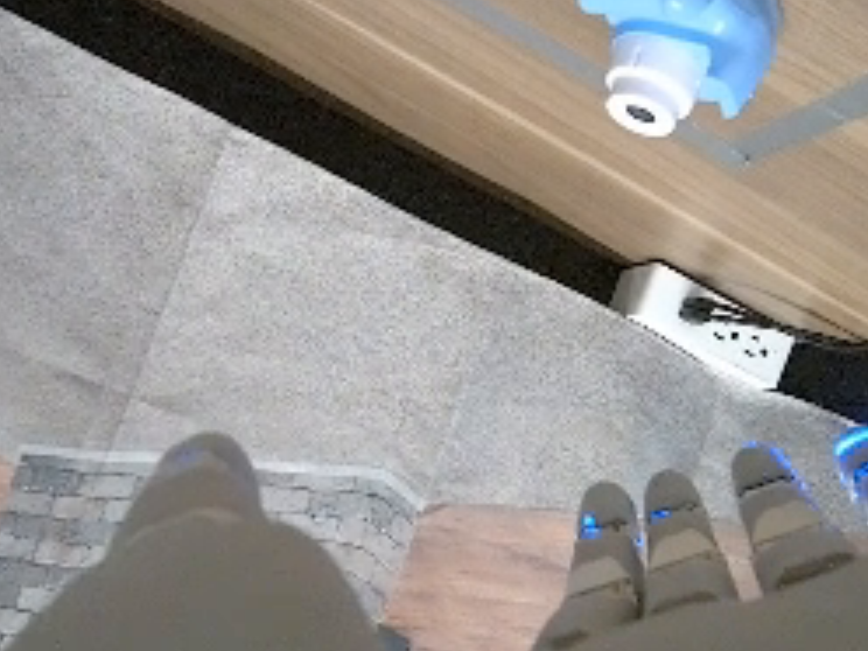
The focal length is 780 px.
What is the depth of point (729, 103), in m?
0.287
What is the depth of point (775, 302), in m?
0.604
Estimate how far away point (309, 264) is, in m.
0.578
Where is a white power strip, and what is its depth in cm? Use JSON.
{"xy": [743, 351], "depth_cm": 64.0}
